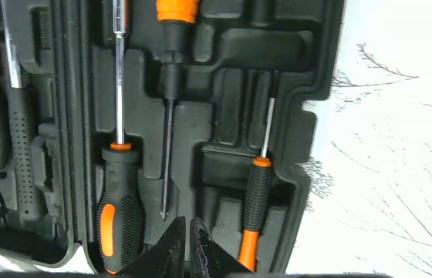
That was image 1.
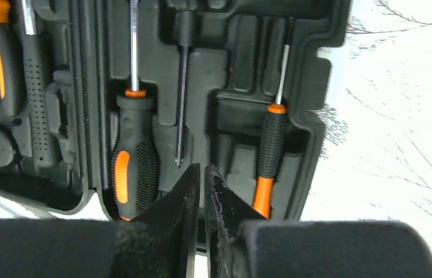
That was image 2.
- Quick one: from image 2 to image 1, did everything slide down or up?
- down
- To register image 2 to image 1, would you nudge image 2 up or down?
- down
